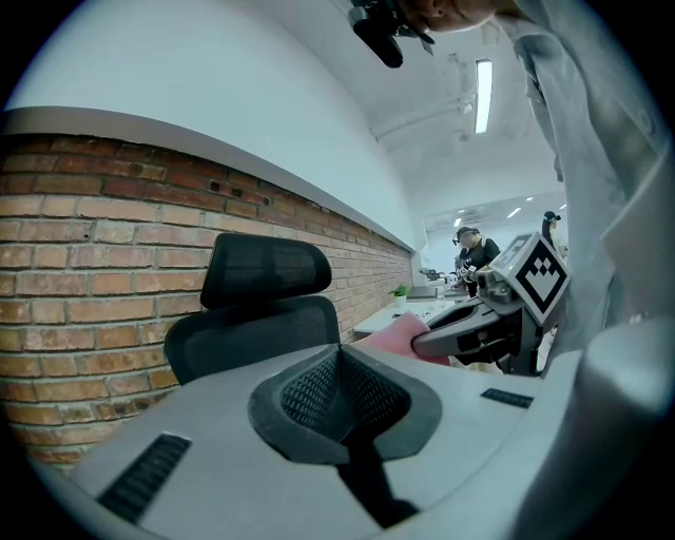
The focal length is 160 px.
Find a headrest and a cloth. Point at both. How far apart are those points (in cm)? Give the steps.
Headrest: at (249, 269), depth ≈ 35.7 cm
Cloth: at (394, 340), depth ≈ 17.5 cm
Difference across the image ≈ 29.6 cm
Depth difference = 35.7 − 17.5 = 18.2 cm
Straight-line distance = √(difference across the image² + depth difference²) = √(29.6² + 18.2²) = 34.7 cm
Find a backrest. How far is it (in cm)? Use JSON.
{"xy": [251, 323], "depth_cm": 41.1}
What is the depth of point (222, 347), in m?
0.32
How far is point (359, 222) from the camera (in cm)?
113.2
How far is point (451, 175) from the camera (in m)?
2.62
